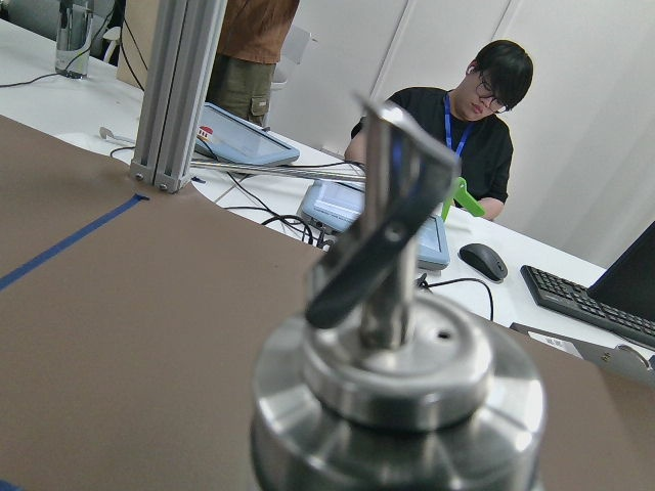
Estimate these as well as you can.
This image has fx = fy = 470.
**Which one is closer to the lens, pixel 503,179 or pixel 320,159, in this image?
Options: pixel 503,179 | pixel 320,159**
pixel 320,159

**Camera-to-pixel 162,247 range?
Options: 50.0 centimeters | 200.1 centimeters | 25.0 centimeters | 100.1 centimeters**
50.0 centimeters

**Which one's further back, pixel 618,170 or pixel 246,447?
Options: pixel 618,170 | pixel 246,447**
pixel 618,170

